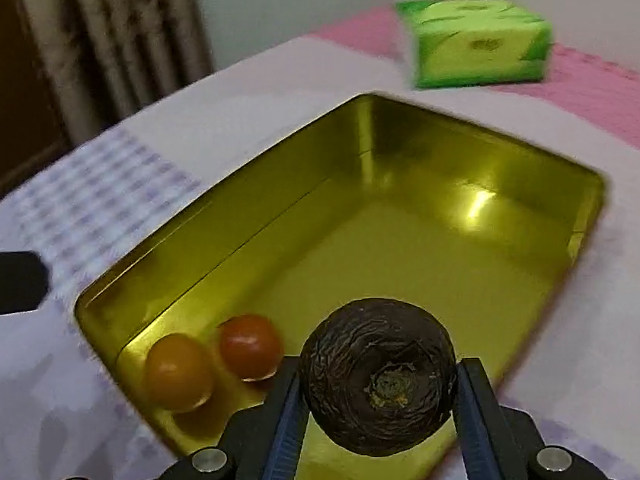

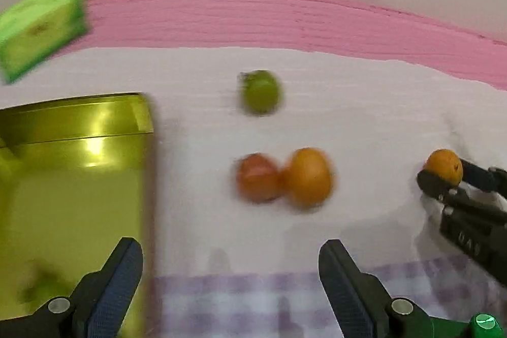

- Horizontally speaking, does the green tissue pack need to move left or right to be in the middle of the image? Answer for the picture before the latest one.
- left
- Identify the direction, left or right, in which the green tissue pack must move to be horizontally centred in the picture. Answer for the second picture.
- right
